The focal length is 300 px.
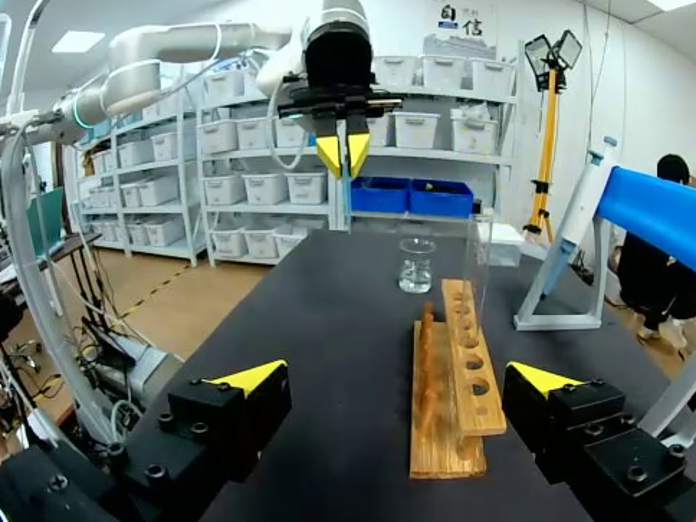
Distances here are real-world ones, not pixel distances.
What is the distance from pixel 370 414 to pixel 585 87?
288.1cm

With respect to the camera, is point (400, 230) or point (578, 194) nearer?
point (578, 194)

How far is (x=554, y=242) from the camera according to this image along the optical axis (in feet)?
1.154

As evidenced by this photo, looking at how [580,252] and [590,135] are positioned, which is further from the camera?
[580,252]

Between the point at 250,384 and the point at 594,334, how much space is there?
508 millimetres

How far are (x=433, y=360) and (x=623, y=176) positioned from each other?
308mm

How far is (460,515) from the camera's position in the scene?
17.0 cm

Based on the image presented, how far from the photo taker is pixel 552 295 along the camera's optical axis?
48.6 centimetres

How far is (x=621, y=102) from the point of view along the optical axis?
158.1 centimetres

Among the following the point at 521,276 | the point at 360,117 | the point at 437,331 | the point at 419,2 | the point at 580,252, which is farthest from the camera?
the point at 580,252

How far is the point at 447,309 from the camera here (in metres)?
0.322

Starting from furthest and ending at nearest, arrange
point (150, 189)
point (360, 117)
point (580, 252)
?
point (150, 189), point (580, 252), point (360, 117)

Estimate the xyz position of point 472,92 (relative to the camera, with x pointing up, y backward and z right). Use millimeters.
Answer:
(1058, -1564, 733)

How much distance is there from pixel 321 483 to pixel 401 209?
1807mm

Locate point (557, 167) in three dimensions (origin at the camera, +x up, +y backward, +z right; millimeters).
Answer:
(793, -1990, 1698)

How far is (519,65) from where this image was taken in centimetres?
141.7

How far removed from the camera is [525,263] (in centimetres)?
62.5

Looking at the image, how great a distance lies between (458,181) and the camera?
2.290m

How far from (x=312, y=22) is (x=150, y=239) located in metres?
3.092

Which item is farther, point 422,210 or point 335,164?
point 422,210

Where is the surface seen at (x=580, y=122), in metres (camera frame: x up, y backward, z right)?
(1.188, -1.791, 1.885)

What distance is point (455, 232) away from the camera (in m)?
2.215

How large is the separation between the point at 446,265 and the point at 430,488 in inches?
19.65
